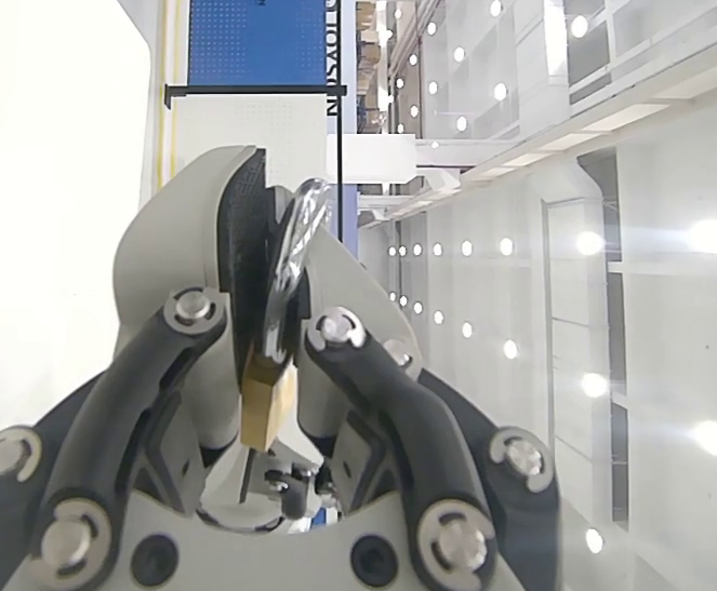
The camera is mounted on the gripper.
The camera sees point (509, 115) at a depth of 6.65 metres.
The camera sees point (134, 205) at a depth of 0.65 metres.
The camera sees point (533, 116) at a depth of 6.14 metres.
The camera sees point (452, 345) at a depth of 8.04 metres.
The camera sees point (28, 157) at a depth of 0.36 metres.
The camera sees point (576, 337) at a depth of 6.72 metres.
The range from the camera to point (421, 266) is 8.17 metres.
